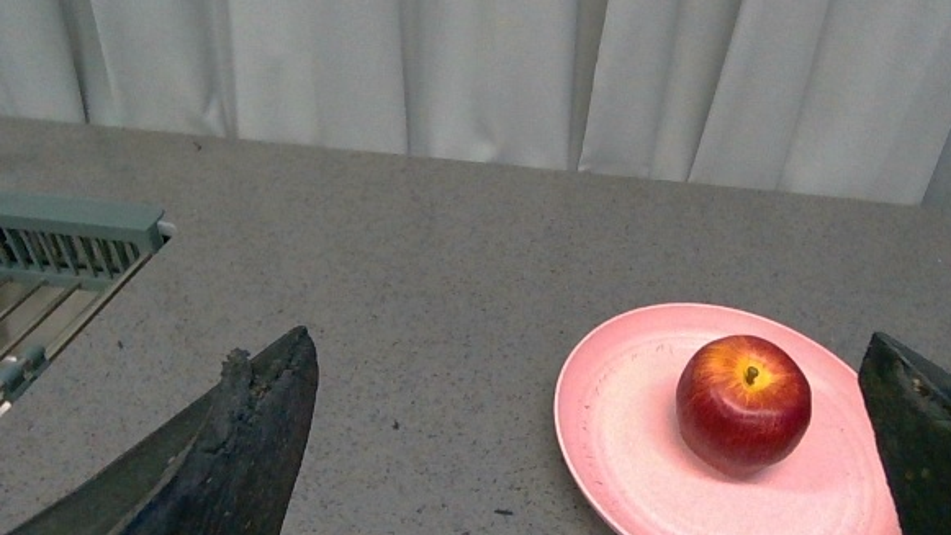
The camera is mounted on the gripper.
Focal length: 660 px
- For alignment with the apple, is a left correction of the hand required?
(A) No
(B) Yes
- A
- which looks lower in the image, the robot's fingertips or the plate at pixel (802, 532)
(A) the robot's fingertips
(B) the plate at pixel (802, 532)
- B
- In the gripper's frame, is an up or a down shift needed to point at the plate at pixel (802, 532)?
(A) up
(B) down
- B
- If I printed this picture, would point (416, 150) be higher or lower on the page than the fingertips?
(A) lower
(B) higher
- B
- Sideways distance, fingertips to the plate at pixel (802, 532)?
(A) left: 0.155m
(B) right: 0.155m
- B
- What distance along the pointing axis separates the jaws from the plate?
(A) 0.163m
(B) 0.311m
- A
